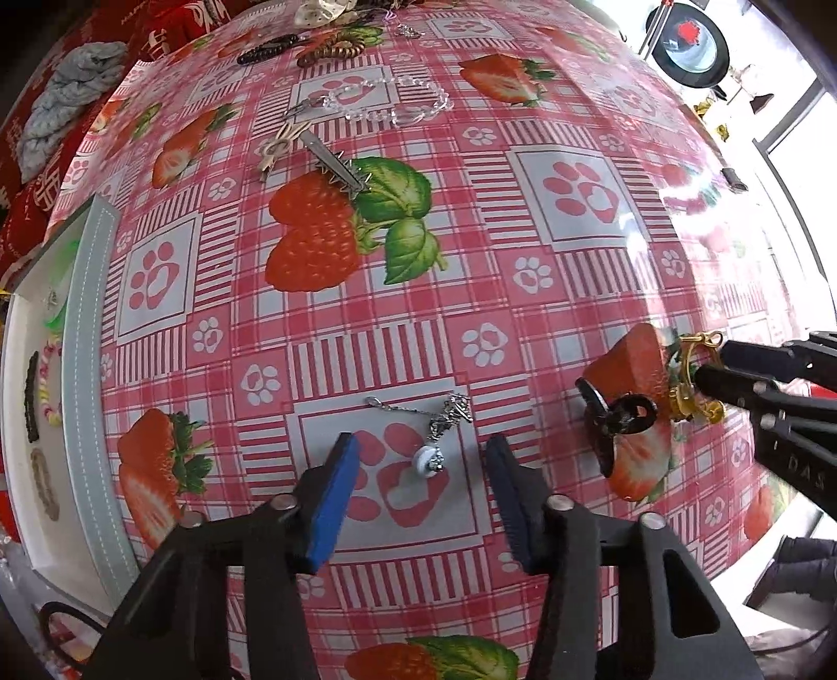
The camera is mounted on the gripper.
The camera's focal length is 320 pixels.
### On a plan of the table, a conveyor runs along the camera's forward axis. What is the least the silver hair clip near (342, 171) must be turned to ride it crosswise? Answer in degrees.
~47 deg

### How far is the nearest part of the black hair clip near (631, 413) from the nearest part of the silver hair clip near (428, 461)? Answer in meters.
~0.043 meters

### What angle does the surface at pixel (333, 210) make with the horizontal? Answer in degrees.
~0 deg

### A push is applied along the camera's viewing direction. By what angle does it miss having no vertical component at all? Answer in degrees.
~77 deg

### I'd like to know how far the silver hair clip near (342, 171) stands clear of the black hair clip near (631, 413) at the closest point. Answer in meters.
~0.128 meters

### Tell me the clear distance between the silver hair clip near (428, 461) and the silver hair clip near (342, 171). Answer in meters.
~0.096 meters

